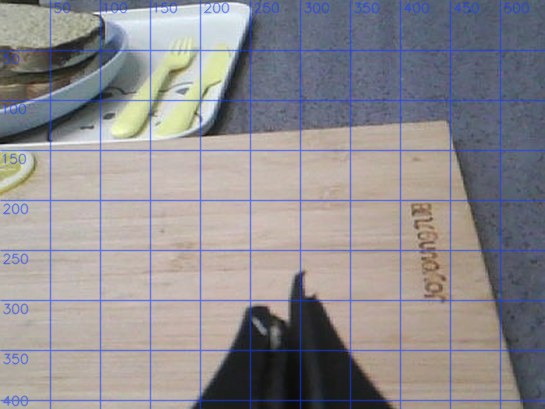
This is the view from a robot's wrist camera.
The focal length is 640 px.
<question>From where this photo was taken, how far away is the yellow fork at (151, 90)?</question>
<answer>It's 0.491 meters away.</answer>
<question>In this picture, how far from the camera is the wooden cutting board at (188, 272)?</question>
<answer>I'd say 0.309 meters.</answer>
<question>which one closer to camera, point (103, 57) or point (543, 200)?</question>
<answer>Point (543, 200) is in front.</answer>
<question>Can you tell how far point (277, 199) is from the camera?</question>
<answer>I'd estimate 0.347 meters.</answer>
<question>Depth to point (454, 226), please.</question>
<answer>Close to 0.310 meters.</answer>
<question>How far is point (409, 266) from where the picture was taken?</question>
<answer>It's about 0.292 meters away.</answer>
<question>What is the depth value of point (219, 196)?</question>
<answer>Point (219, 196) sits about 0.355 meters away.</answer>
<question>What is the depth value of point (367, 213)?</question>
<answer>Around 0.327 meters.</answer>
